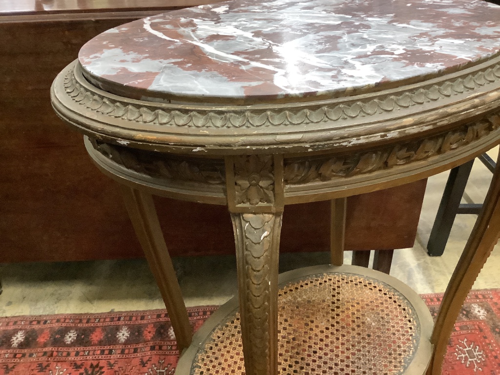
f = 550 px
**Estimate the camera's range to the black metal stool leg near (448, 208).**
approx. 139.6 cm

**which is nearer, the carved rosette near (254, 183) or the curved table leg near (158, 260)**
the carved rosette

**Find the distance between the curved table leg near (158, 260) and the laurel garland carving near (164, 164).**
approx. 30.1 cm

